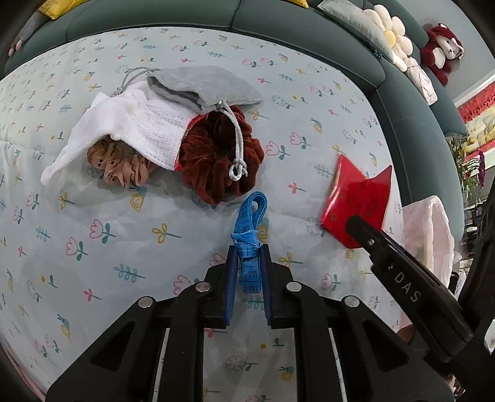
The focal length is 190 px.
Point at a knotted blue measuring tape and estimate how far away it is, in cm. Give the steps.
Position in the image: (244, 236)
Edge pixels: (244, 292), (251, 194)
Apparent size = √((251 − 244)² + (292 − 194)²) = 98 px
Actual size ≈ 6.5 cm
Depth = focal length × actual size ÷ apparent size = 190 × 6.5 ÷ 98 = 12.6 cm
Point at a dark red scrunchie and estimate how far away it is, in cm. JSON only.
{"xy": [207, 154], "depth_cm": 12.3}
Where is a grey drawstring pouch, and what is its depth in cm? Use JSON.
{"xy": [200, 87], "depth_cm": 11.4}
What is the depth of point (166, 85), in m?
0.113
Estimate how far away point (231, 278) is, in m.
0.083
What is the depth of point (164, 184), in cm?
13.2
